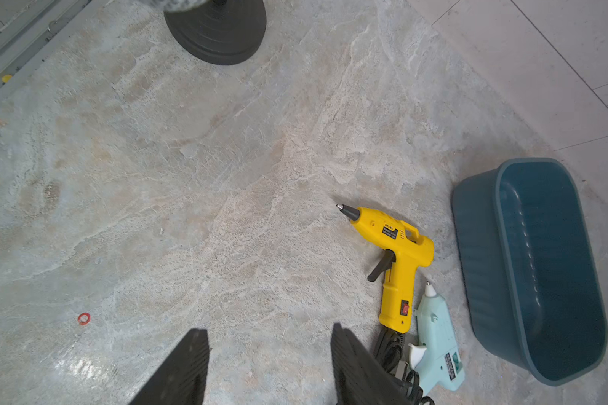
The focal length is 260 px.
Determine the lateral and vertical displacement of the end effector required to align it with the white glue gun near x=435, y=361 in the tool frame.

For the TCP to aim directly at the white glue gun near x=435, y=361, the required in-plane correction is 7.3 in right and 7.9 in down.

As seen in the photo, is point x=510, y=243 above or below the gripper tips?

In the photo, point x=510, y=243 is above the gripper tips.

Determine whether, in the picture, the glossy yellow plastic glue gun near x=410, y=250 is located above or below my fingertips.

In the picture, the glossy yellow plastic glue gun near x=410, y=250 is above the fingertips.

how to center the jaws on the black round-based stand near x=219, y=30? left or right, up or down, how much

Aiming the tool tip at the black round-based stand near x=219, y=30 without moving forward requires 2.1 in left and 4.3 in up.

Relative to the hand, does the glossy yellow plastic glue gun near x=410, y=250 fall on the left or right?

To reach the glossy yellow plastic glue gun near x=410, y=250, the hand has to go right.

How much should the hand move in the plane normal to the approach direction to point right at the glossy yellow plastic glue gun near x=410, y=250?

In the gripper frame, pointing the fingers straight at the glossy yellow plastic glue gun near x=410, y=250 calls for a shift of 6.3 in right and 4.0 in down.

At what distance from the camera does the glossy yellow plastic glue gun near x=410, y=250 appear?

The glossy yellow plastic glue gun near x=410, y=250 has a depth from the camera of 11.7 in.

